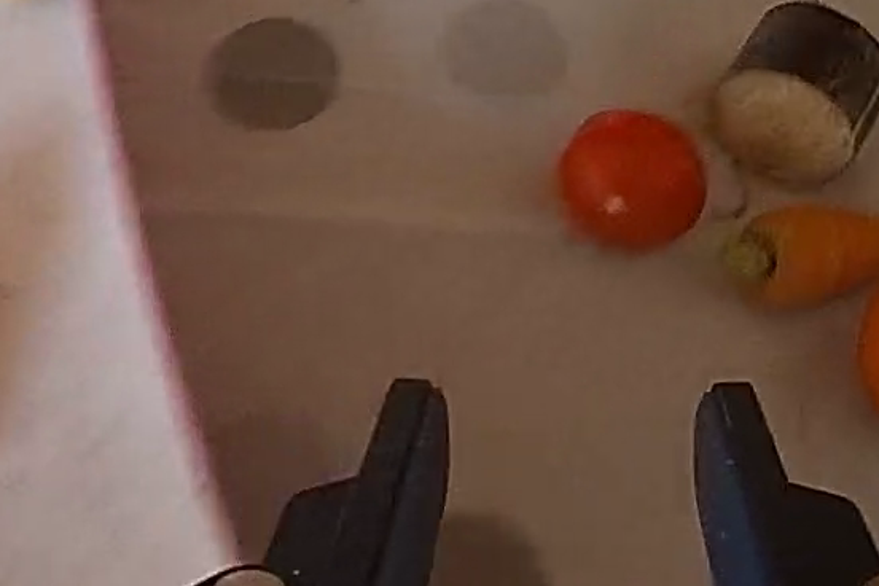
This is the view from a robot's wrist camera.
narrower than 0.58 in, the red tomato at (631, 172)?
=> Nope
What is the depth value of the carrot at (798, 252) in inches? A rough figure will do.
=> Approximately 8 in
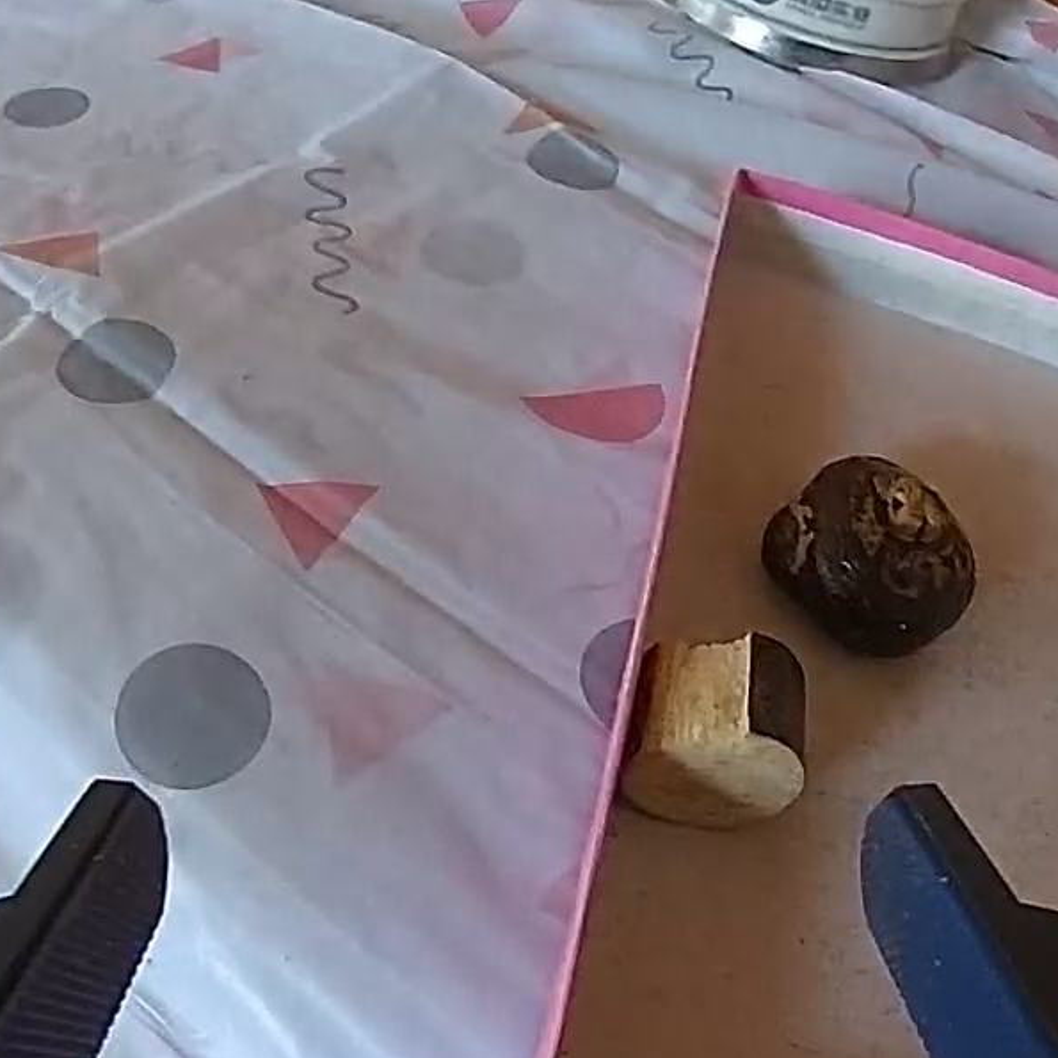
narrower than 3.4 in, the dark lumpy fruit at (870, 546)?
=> Yep
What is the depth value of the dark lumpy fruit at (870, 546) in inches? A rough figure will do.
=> Approximately 9 in
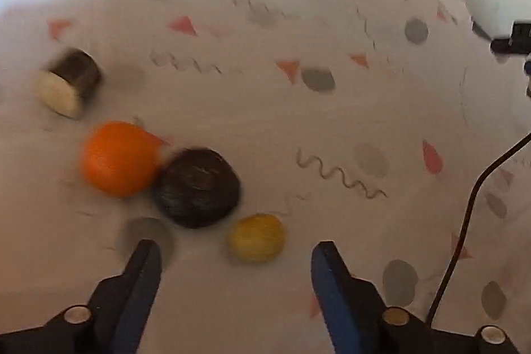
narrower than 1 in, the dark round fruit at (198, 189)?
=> Nope
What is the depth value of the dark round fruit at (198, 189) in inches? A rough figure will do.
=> Approximately 7 in
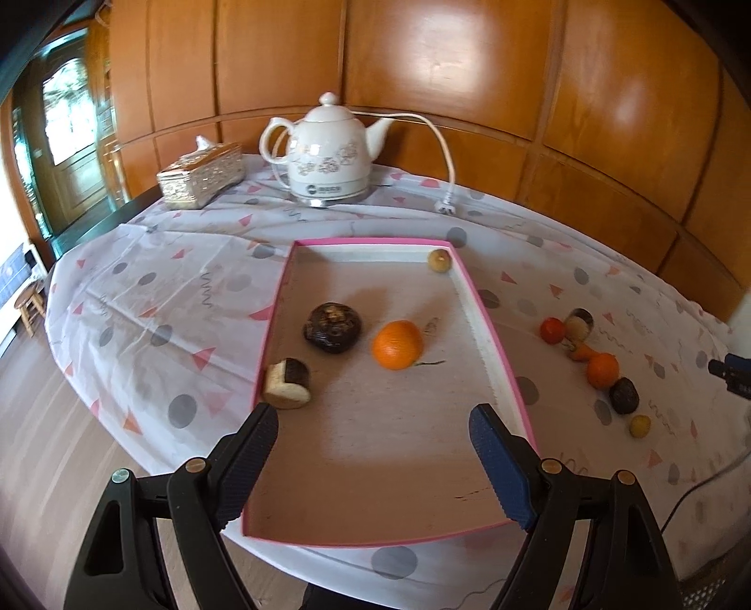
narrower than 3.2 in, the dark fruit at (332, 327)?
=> Yep
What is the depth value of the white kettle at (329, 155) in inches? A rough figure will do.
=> Approximately 15 in
